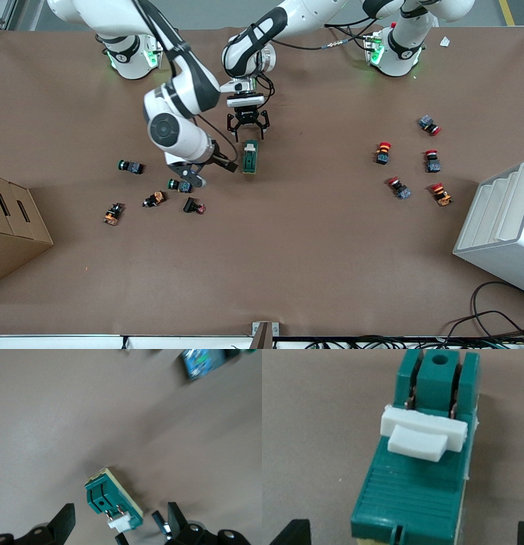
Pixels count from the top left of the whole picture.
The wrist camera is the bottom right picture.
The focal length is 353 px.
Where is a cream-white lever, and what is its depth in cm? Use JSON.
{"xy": [422, 434], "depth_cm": 15.2}
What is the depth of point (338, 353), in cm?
27.5
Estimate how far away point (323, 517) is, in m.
0.18
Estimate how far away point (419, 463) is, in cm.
16.2
